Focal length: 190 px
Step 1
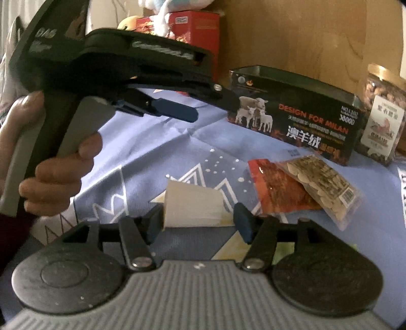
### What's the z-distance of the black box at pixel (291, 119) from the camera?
~22.5 centimetres

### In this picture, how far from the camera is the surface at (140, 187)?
~18.9 centimetres

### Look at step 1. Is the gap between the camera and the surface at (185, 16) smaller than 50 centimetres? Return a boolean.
true

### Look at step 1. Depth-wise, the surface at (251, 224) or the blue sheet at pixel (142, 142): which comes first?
the surface at (251, 224)

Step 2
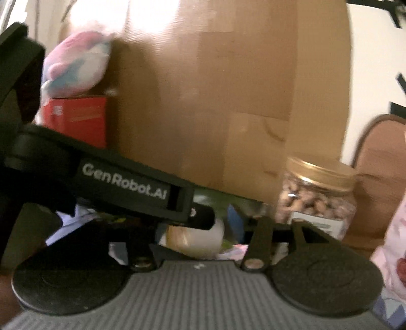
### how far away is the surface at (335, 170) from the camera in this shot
~16.2 centimetres

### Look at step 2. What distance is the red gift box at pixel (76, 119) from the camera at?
~27.7 centimetres

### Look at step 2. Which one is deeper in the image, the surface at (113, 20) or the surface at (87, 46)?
the surface at (113, 20)

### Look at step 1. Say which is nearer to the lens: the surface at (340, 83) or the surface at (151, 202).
the surface at (151, 202)

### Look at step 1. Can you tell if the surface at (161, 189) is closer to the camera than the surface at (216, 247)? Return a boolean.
false

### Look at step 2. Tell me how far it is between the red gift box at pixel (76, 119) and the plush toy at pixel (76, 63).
~10.0 centimetres

